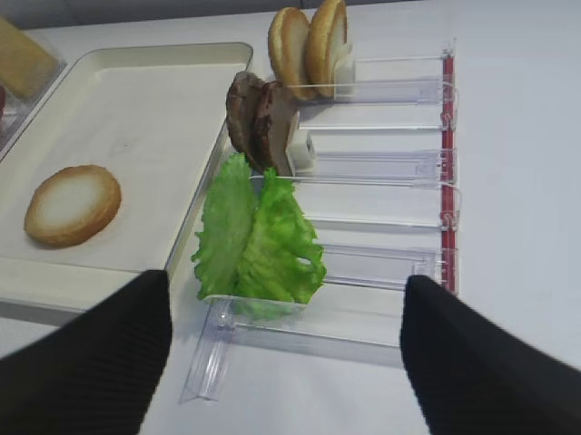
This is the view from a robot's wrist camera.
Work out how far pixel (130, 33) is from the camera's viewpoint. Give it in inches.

26.2 inches

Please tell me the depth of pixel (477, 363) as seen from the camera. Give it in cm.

8.0 centimetres

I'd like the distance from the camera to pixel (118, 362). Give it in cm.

8.8 centimetres

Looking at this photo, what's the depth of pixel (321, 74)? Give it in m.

0.436 metres

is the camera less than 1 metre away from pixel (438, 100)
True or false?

true

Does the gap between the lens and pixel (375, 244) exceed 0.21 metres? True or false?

true

